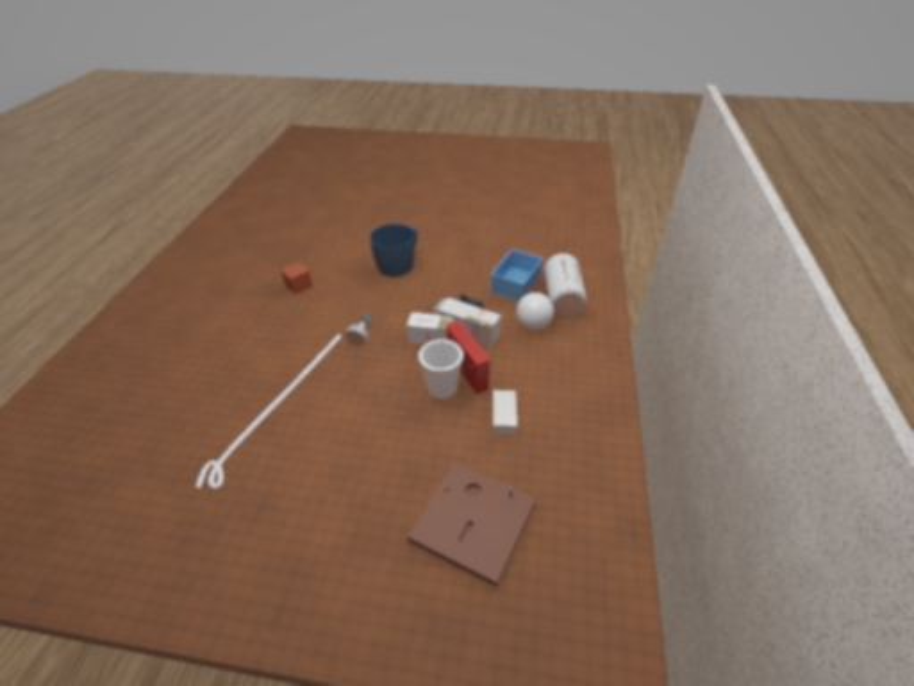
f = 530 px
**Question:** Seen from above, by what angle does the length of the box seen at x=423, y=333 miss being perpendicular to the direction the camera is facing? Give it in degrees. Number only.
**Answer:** 10

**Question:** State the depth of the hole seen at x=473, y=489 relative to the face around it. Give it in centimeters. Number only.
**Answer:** 1

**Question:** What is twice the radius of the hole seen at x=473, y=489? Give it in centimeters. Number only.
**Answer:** 2

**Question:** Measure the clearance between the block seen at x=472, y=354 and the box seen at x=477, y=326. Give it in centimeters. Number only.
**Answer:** 4

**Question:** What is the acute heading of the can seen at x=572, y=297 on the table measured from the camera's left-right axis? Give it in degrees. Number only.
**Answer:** 88

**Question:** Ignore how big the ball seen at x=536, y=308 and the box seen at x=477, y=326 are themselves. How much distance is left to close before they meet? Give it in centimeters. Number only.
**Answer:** 4

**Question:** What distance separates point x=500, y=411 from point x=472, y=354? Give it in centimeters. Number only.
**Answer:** 10

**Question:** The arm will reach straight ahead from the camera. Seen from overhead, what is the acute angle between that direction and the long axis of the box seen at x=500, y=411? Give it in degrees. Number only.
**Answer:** 3

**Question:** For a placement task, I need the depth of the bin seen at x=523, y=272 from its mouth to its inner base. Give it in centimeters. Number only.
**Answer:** 4

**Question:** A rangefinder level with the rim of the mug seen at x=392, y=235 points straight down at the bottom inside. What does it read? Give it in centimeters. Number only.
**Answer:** 8

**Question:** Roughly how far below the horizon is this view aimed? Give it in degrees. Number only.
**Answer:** 43

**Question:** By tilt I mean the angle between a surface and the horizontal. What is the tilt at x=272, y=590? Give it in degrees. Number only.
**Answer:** 0

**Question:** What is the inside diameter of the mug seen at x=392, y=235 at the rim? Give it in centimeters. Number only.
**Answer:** 9

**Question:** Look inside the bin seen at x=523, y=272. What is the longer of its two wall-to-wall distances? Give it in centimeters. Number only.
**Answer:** 9

